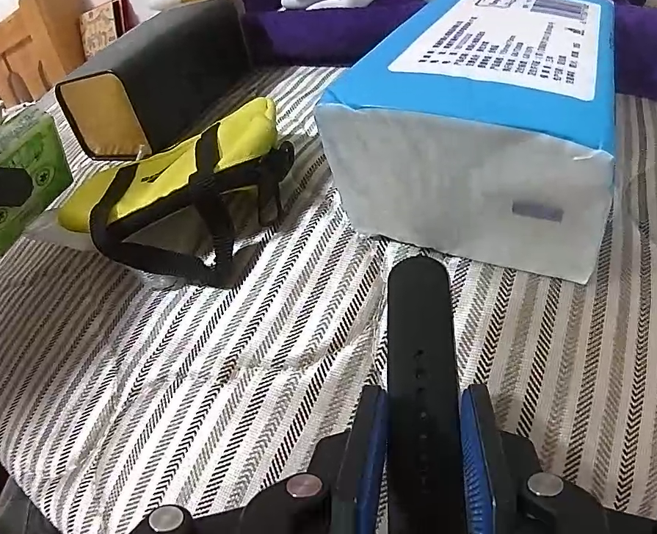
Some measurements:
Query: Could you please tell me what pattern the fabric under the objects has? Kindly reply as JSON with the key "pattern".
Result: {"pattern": "striped"}
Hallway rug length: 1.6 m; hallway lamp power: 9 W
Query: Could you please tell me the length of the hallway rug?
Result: The hallway rug is 1.6 m long.
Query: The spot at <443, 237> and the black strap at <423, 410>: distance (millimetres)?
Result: It's about 59 mm.
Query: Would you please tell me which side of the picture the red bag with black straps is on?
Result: The bag with black straps is actually yellow, and it is on the left side of the picture.
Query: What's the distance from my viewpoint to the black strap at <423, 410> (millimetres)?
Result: Around 117 mm.
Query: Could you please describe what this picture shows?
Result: A black gripper holds a dark, strap-like object above a patterned cloth, with a large blue and white package, a yellow and black bag, a green package and a dark cushion-like object around it.
